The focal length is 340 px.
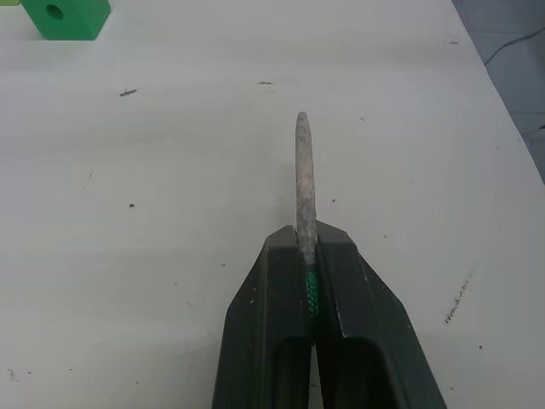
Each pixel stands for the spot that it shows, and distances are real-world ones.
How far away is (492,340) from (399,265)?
0.03m

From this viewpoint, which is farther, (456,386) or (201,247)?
(201,247)

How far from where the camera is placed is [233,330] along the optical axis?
0.211 feet

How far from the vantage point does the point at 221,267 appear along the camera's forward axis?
106mm

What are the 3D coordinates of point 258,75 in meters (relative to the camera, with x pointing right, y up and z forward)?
(-0.007, 0.060, 0.157)

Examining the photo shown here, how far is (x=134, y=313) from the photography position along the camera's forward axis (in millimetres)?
99

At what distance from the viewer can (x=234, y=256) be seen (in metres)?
0.11

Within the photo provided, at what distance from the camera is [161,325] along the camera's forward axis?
9.6 cm

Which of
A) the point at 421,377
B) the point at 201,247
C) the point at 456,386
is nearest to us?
the point at 421,377

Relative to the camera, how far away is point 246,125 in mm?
139

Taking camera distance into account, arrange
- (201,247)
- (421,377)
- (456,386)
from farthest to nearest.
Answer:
(201,247), (456,386), (421,377)

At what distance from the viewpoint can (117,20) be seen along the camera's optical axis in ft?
0.63

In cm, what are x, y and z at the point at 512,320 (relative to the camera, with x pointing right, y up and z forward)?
(6.8, -3.3, 9.4)

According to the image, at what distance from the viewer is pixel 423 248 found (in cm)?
10.7

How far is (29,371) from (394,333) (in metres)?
0.10

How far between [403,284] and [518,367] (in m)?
0.04

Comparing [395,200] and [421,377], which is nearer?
[421,377]

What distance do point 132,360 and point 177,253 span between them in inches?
1.29

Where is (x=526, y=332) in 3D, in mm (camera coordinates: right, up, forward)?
(71, -36, 92)

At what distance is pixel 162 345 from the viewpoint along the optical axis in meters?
0.09

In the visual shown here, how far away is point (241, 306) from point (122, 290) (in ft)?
0.17

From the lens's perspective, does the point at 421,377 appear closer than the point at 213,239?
Yes
